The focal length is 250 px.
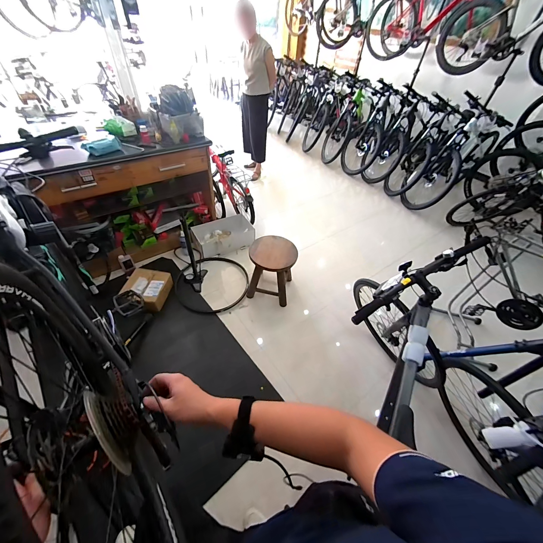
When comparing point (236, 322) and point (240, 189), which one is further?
point (240, 189)

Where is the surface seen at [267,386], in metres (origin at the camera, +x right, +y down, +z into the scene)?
(-0.022, 0.705, 1.531)

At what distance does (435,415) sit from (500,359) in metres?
0.69

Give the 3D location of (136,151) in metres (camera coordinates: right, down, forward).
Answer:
(-0.936, -0.829, 1.734)

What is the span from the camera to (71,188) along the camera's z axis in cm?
159.4

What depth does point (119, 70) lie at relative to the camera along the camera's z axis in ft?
5.95

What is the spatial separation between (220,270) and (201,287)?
233 mm

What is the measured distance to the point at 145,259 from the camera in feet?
7.30

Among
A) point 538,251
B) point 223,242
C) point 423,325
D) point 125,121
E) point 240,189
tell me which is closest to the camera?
point 423,325

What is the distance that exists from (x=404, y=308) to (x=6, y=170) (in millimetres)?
1781

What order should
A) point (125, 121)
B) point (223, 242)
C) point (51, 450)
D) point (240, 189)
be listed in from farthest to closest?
point (240, 189) → point (223, 242) → point (125, 121) → point (51, 450)

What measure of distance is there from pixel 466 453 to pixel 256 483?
3.833ft

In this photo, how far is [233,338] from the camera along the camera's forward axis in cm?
171.5

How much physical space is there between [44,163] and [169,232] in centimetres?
93.7

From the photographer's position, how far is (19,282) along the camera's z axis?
440 millimetres

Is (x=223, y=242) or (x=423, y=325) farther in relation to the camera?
(x=223, y=242)

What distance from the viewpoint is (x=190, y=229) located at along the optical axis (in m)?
2.32

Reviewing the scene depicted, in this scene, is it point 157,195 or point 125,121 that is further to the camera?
point 157,195

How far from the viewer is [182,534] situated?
1.692ft

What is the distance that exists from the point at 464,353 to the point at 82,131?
292.9 cm

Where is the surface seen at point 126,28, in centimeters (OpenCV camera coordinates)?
(-96.3, -161.1, 165.7)

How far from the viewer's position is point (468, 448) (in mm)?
1392

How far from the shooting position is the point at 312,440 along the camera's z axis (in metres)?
0.37
